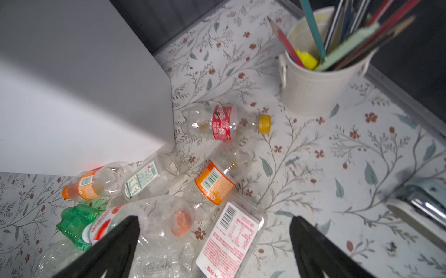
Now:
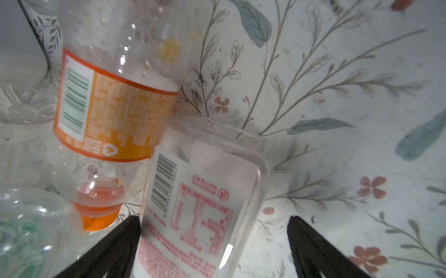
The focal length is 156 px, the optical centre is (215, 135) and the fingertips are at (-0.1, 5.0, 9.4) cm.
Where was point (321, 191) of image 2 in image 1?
[285, 245]
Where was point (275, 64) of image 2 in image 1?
[272, 184]
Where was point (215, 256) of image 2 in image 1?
[244, 249]
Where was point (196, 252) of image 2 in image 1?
[237, 247]
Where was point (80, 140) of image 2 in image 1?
[207, 191]
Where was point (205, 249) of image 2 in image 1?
[241, 246]
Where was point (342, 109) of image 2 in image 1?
[295, 210]
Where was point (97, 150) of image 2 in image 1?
[210, 196]
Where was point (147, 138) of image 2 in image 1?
[223, 197]
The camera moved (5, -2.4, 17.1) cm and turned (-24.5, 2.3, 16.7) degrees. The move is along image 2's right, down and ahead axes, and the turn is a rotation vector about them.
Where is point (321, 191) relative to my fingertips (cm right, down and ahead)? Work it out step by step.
Same point in image 1: (285, 245)
Lens distortion: small, but non-square pixels can throw off triangulation
Depth by eye: about 10.1 cm
Right of the camera: about 6.9 cm
Down from the camera: about 3.4 cm
Offset = (right, down, depth) - fingertips = (6.9, 3.4, 10.1) - (-0.1, 5.0, 9.4) = (7.0, -1.6, 0.7) cm
Between the fingers? no
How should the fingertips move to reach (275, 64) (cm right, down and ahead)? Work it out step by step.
Same point in image 1: (272, 184)
Lens distortion: small, but non-square pixels can throw off triangulation
Depth by eye: about 9.7 cm
Right of the camera: about 3.7 cm
Down from the camera: about -4.1 cm
Offset = (right, down, depth) - fingertips = (3.7, -4.1, 9.7) - (-0.1, 5.0, 9.4) = (3.8, -9.1, 0.3) cm
Between the fingers? no
